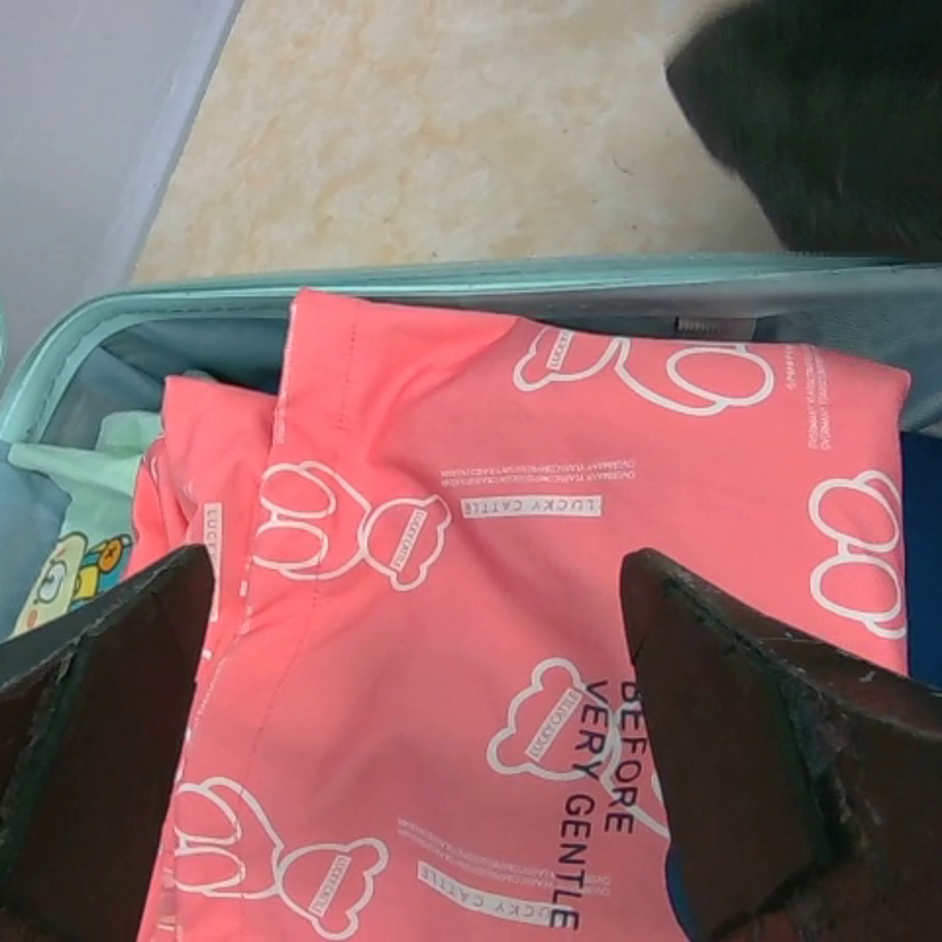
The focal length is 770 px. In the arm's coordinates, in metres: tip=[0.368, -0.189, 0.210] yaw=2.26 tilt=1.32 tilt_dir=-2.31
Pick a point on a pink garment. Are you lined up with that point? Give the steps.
Pink garment: at (417, 760)
Where the gripper would land if it went straight down: (544, 632)
Offset right in the picture ≈ -0.040 m
Offset up in the picture ≈ -0.031 m
Picture right, in the arm's axes = (cos(yaw), sin(yaw)) = (cos(2.26), sin(2.26)) = (-0.636, 0.772)
Picture up, in the arm's axes = (-sin(yaw), cos(yaw)) = (-0.772, -0.636)
Move = offset right · picture right + offset up · picture up = -0.040 · (-0.636, 0.772) + (-0.031) · (-0.772, -0.636) = (0.049, -0.011) m
Target = tip + move = (0.368, -0.189) + (0.049, -0.011) = (0.417, -0.200) m
Length of the move = √(0.049² + (-0.011)²) = 0.050 m
Lined up (within 0.02 m)? 0.050 ≥ 0.02, so no
